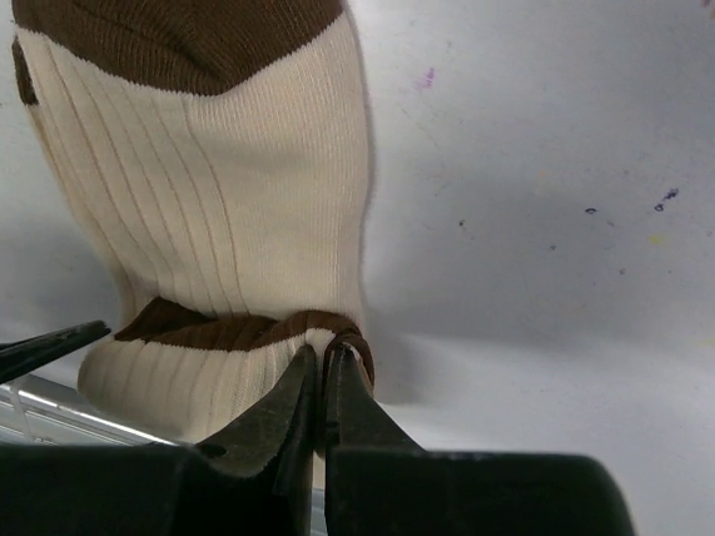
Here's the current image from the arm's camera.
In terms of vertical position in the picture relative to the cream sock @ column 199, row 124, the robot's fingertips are further down.
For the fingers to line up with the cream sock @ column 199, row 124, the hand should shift 2.8 cm left.
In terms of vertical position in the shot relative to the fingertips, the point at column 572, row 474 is further down.
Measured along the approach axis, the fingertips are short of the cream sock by 2.0 cm.
